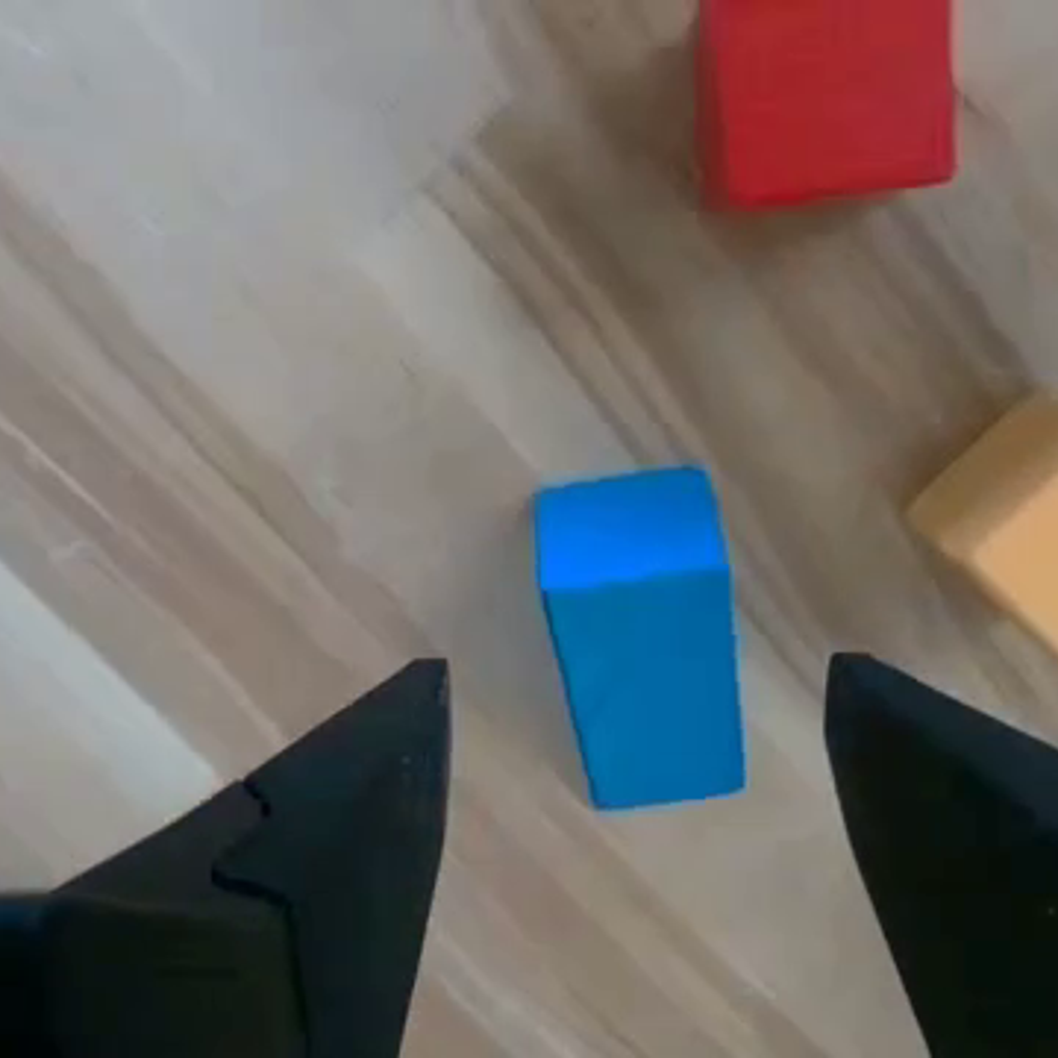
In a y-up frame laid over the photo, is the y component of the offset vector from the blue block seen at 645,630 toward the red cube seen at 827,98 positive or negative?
Positive
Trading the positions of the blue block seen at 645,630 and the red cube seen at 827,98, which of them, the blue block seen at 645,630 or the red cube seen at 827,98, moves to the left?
The red cube
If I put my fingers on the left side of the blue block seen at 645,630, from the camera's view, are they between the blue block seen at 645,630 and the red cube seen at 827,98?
No
